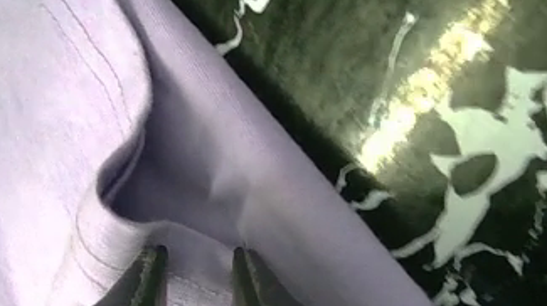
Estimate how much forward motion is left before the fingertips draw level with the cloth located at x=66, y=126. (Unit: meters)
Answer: 0.046m
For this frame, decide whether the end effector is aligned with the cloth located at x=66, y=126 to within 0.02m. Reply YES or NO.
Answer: NO
